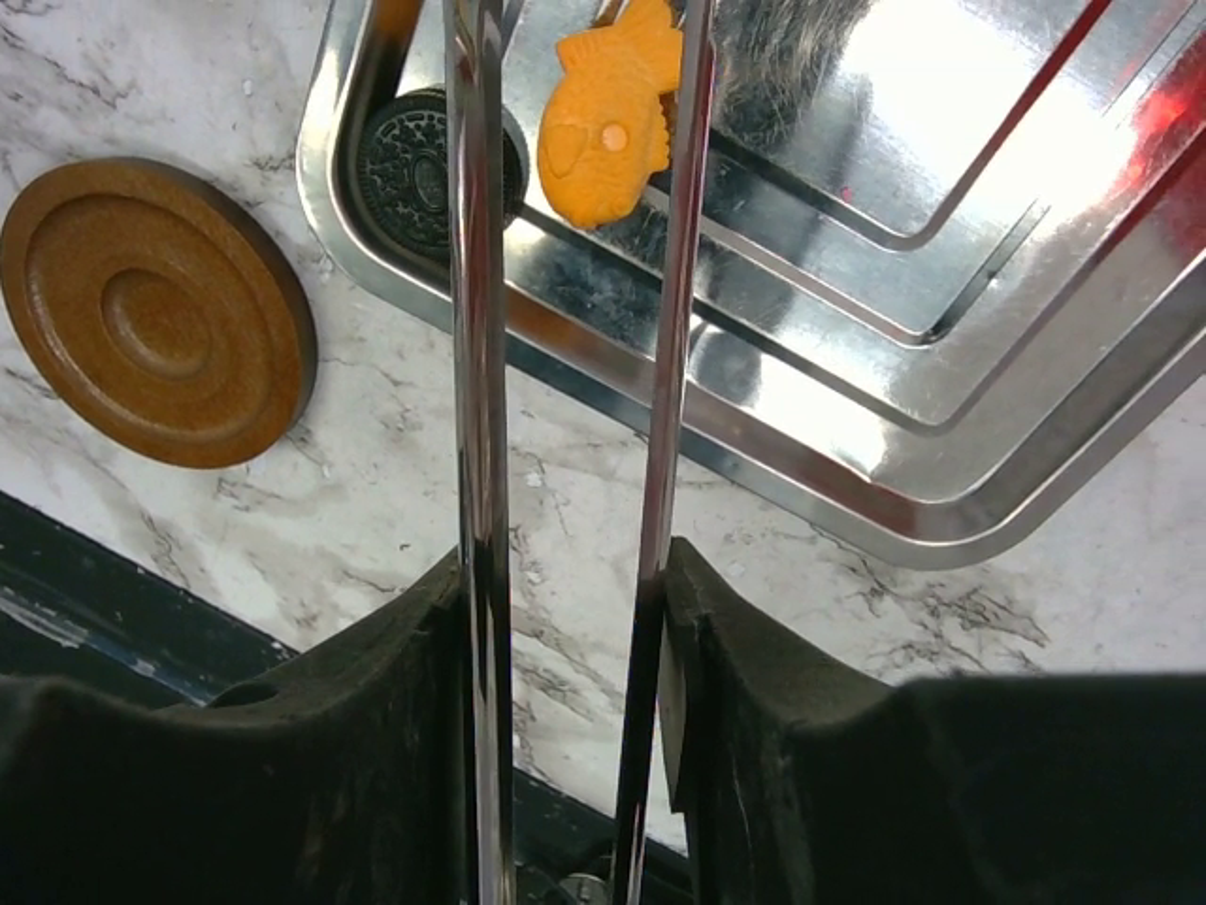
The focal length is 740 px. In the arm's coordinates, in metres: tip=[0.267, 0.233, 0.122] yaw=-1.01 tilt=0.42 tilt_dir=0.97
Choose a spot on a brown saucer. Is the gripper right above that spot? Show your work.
Brown saucer: at (161, 312)
Spot straight below the gripper: (635, 361)
Offset right in the picture ≈ -0.167 m
Offset up in the picture ≈ 0.009 m
Picture right, in the arm's axes = (cos(yaw), sin(yaw)) = (cos(-1.01), sin(-1.01)) = (0.532, -0.847)
Picture up, in the arm's axes = (-sin(yaw), cos(yaw)) = (0.847, 0.532)
Move = offset right × picture right + offset up × picture up = -0.167 × (0.532, -0.847) + 0.009 × (0.847, 0.532) = (-0.081, 0.146) m
Goal = tip + move = (0.267, 0.233) + (-0.081, 0.146) = (0.186, 0.379) m
Distance to move = √((-0.081)² + 0.146²) = 0.167 m
Lined up (within 0.02 m)? 0.167 ≥ 0.02, so no
